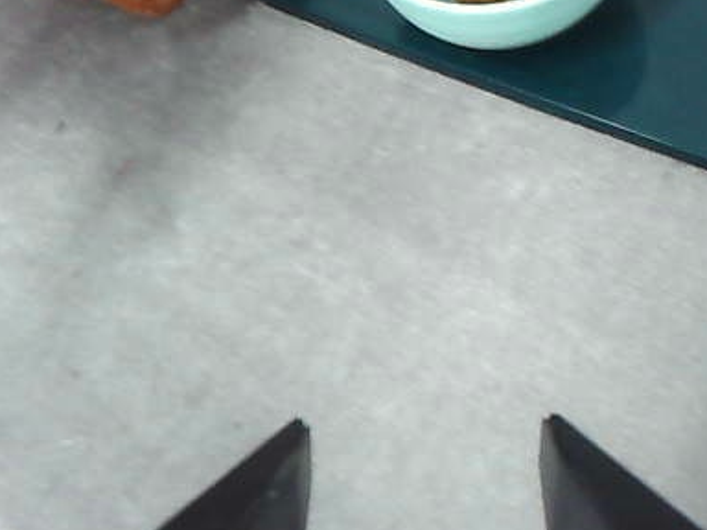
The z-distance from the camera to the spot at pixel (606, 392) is 0.292m.
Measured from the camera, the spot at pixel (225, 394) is 0.330m away.
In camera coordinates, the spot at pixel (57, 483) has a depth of 0.335m.
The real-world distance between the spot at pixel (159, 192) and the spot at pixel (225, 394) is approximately 0.100m.
